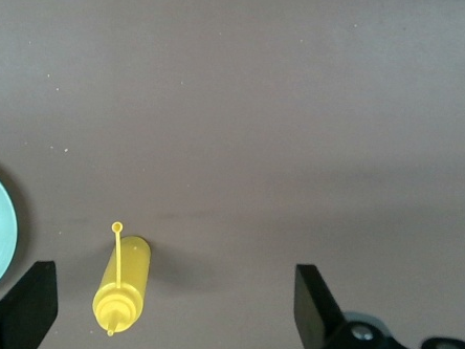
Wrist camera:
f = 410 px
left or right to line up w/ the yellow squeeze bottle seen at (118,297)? Left.
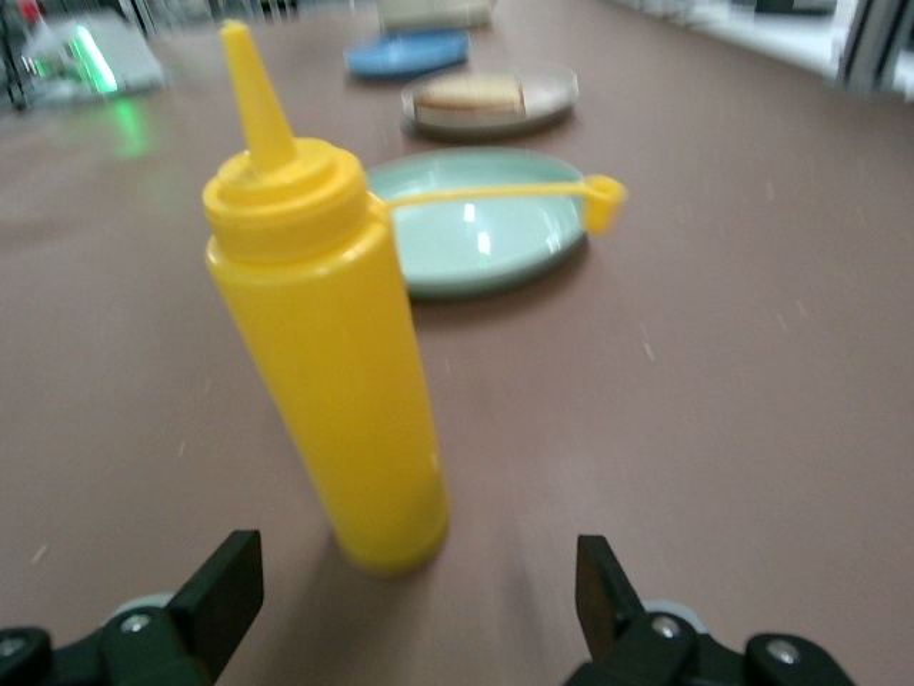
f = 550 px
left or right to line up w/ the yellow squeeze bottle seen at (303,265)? Left.
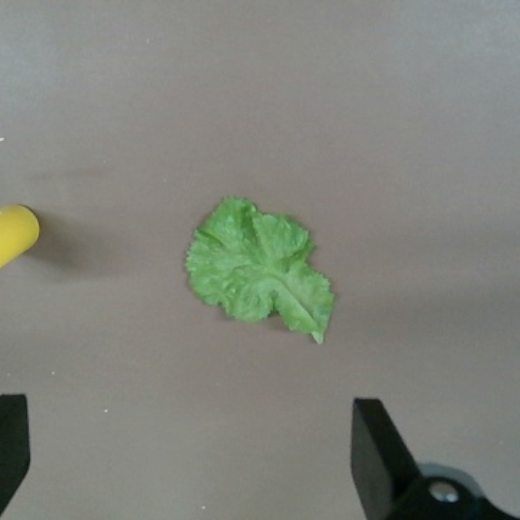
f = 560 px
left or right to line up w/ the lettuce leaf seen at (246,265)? Right.
